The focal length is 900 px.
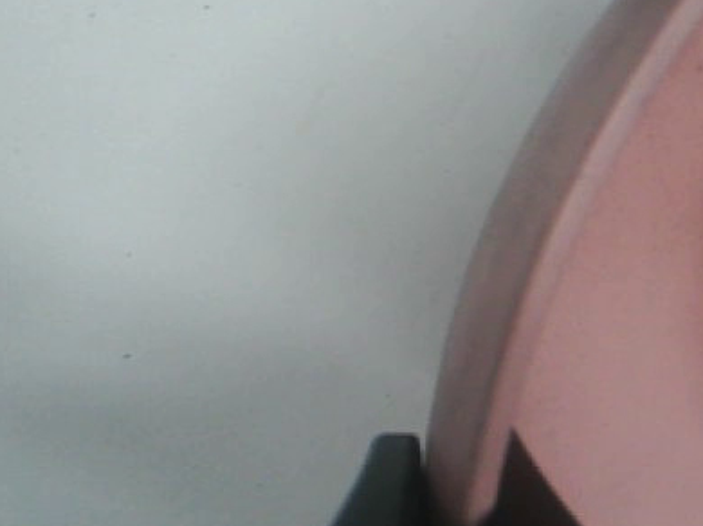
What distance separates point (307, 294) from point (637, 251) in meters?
0.12

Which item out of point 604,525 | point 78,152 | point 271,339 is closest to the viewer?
point 604,525

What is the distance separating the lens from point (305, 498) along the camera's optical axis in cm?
24.4

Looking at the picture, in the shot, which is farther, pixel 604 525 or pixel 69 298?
pixel 69 298

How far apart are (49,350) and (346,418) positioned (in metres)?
0.08

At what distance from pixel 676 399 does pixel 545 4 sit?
0.15 metres

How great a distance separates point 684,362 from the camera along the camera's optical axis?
0.404ft

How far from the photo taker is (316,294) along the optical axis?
228 mm

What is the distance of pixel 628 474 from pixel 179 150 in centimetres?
12.6

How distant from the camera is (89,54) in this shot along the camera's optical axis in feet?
0.64

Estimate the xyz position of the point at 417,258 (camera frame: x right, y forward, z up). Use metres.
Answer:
(0.018, 0.239, 0.001)

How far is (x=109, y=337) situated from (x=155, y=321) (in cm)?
1.1

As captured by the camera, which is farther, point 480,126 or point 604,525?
point 480,126

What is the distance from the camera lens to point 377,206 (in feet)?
0.76

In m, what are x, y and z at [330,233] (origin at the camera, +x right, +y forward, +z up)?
(-0.005, 0.227, 0.007)

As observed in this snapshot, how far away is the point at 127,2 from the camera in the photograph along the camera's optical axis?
0.20 meters

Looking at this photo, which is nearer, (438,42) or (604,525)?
(604,525)

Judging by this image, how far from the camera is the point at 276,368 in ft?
0.75

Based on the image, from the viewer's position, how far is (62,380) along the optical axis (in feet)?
0.68

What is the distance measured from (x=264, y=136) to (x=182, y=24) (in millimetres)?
30

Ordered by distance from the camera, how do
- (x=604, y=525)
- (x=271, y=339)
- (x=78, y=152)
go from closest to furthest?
(x=604, y=525) < (x=78, y=152) < (x=271, y=339)

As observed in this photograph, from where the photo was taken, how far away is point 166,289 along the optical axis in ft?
0.69

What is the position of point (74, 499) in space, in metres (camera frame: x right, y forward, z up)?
(-0.063, 0.216, -0.055)
